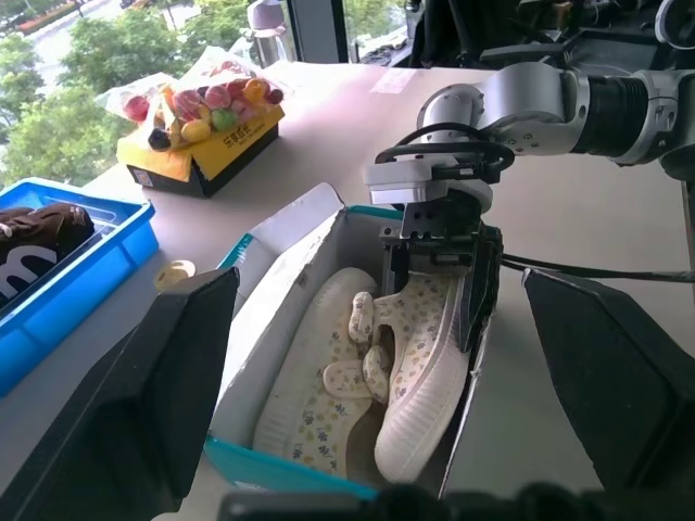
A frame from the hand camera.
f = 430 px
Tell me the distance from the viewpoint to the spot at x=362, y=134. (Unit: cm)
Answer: approximately 61 cm
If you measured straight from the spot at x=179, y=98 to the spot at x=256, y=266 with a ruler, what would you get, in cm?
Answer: approximately 24 cm
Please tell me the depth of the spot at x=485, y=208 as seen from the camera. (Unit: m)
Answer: approximately 0.28 m
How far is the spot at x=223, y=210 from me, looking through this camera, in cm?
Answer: approximately 52 cm
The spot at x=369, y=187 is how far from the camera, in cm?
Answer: approximately 26 cm
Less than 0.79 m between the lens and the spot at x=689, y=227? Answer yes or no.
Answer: yes
